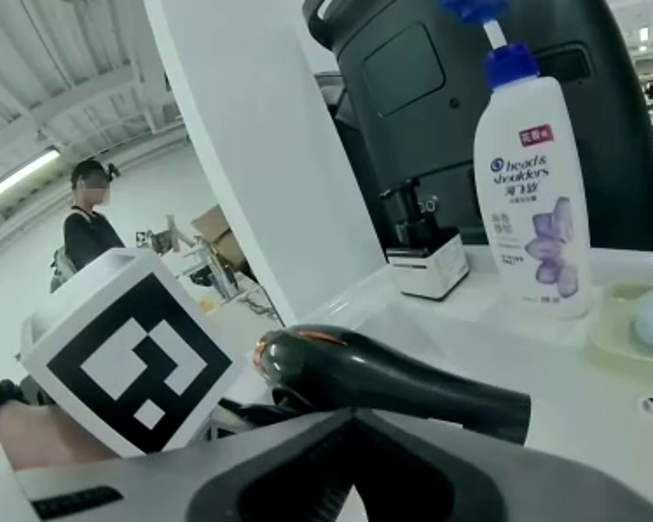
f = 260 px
i need the depth for the surface at (170, 428)
88 millimeters

how far the surface at (266, 280) from the surface at (357, 79)
471 millimeters

From this vantage point, how far off is the surface at (563, 316)?
168 millimeters

Where along the depth axis is the surface at (460, 142), counting from the camera?
400 millimeters

